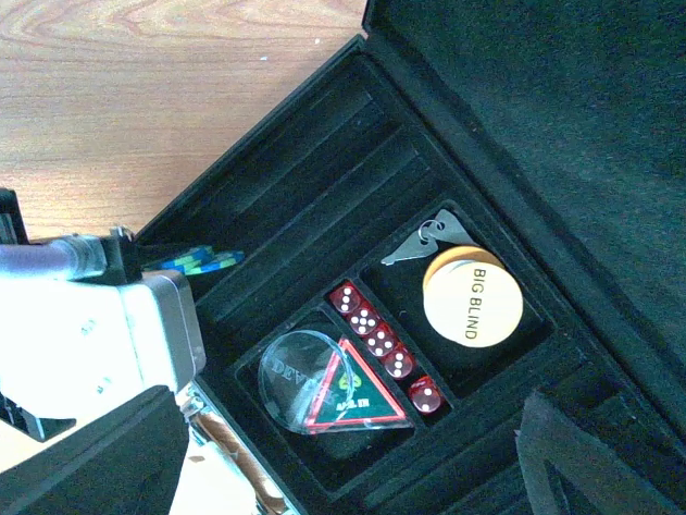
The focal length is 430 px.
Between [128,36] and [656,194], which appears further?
[128,36]

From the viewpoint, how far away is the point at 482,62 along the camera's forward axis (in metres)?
0.188

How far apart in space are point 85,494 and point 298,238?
0.205 metres

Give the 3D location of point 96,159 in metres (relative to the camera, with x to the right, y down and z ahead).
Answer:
(-0.170, -0.067, 0.292)

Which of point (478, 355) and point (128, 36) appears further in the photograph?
point (128, 36)

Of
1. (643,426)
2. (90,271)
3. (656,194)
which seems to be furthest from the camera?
(643,426)

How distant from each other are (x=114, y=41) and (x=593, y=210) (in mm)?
310

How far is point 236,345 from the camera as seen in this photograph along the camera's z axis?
272 millimetres

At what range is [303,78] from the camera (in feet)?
0.880

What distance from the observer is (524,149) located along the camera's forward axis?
0.661 feet

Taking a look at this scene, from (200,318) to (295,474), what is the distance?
0.112 metres

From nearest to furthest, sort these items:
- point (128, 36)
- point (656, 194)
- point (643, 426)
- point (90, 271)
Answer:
point (90, 271) < point (656, 194) < point (643, 426) < point (128, 36)

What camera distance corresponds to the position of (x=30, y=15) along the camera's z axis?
0.292 meters

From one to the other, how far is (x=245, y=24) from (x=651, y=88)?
23.2 cm

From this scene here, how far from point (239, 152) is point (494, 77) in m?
0.140

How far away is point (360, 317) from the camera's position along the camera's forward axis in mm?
249

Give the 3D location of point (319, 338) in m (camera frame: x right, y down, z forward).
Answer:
(-0.015, 0.049, 0.260)

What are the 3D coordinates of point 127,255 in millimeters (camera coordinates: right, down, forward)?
(-70, -1, 138)

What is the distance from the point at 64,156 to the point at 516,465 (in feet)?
1.162

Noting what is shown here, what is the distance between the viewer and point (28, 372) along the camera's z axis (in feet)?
0.481

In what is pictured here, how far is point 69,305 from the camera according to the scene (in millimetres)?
136

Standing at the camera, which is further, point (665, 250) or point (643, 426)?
point (643, 426)

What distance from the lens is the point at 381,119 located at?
255 millimetres
